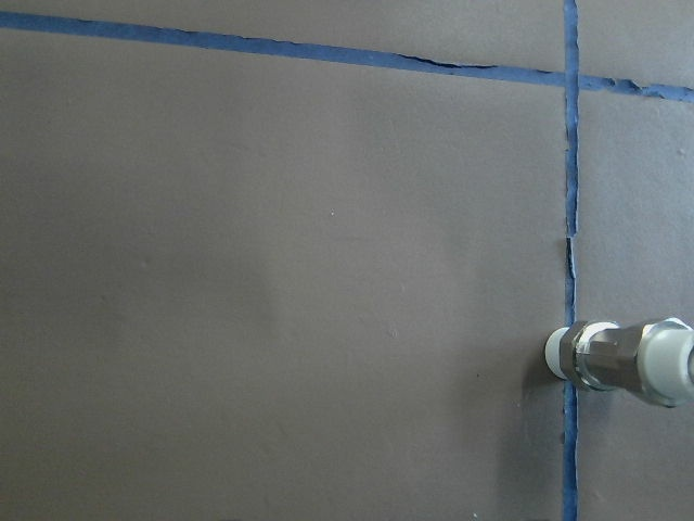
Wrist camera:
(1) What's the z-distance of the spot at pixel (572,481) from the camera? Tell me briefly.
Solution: Its depth is about 31.1 centimetres.
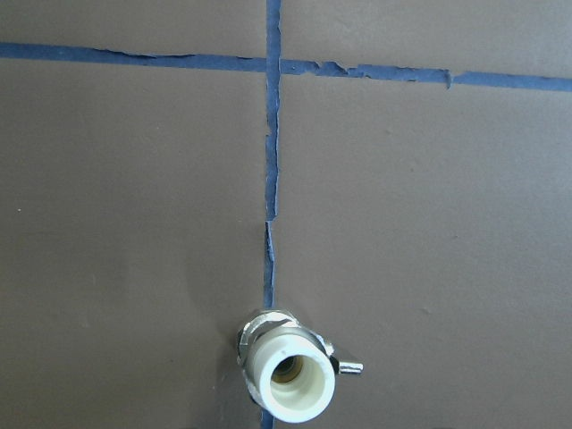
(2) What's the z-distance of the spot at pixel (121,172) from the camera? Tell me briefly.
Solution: Its depth is about 26.5 centimetres.
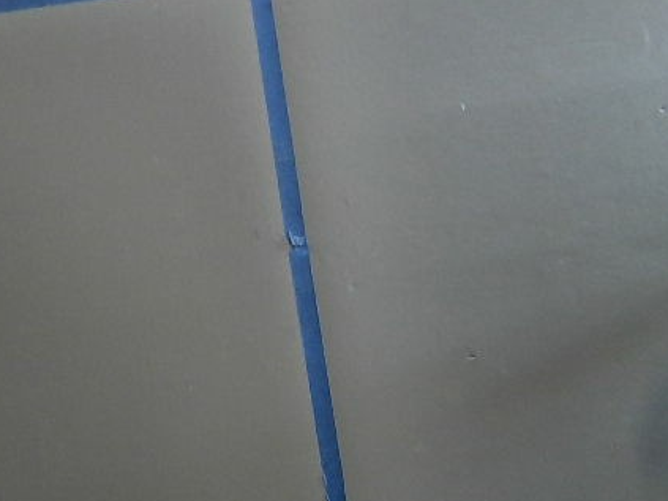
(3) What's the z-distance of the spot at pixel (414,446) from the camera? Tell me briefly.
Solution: Its depth is about 36.3 centimetres.
